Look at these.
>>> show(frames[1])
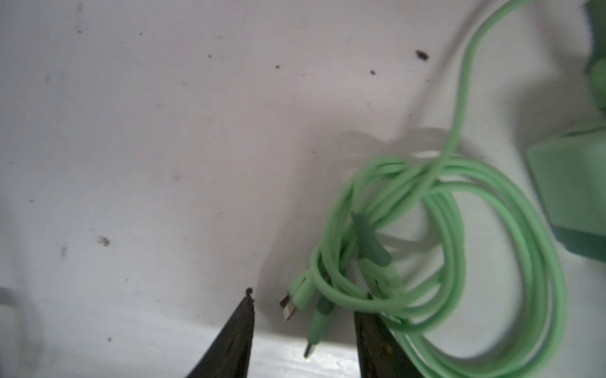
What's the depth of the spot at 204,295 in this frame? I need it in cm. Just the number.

10.4

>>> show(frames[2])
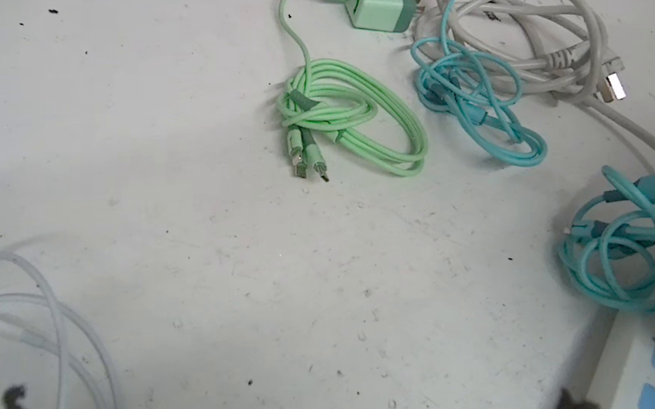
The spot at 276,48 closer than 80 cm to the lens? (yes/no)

Yes

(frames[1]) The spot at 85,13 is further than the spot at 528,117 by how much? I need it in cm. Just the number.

2.0

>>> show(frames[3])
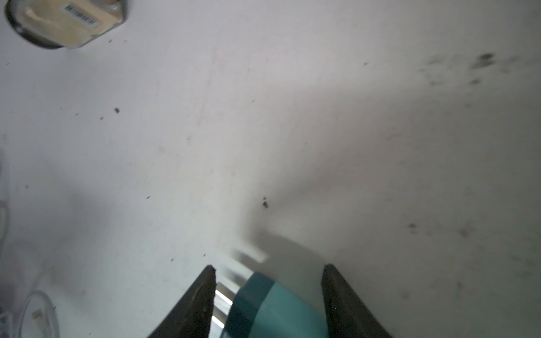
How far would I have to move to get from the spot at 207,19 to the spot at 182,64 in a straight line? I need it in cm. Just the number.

3.5

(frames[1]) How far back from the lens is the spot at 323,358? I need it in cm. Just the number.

9.9

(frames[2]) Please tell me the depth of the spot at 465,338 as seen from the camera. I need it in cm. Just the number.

26.4

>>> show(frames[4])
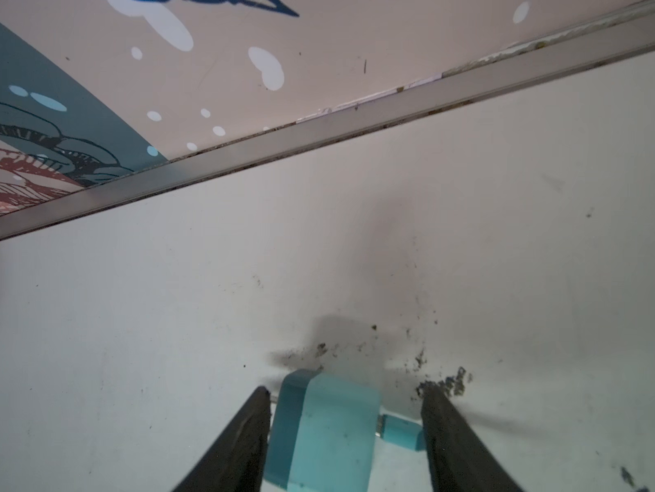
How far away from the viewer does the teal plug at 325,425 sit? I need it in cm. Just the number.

11.7

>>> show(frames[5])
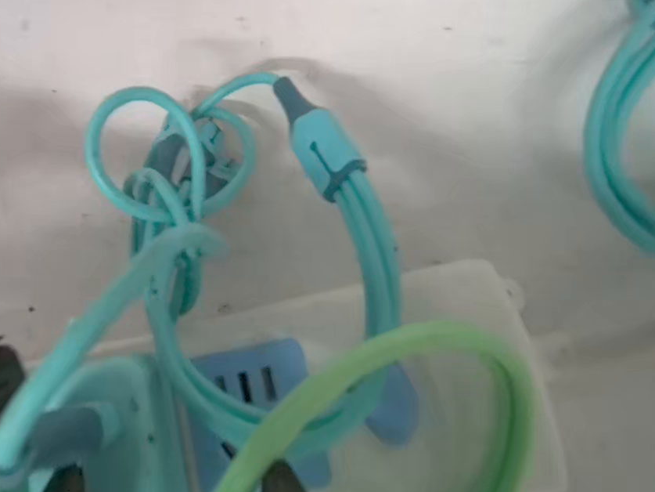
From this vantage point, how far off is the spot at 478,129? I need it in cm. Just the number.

18.1

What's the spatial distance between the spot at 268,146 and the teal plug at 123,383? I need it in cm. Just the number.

10.0

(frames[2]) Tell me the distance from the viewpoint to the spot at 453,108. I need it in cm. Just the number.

33.3

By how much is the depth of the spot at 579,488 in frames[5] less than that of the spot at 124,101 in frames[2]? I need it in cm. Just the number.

12.4

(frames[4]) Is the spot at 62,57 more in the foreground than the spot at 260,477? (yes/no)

No

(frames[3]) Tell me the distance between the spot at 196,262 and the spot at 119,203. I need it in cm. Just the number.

8.9

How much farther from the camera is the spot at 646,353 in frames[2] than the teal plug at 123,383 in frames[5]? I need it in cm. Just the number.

15.0

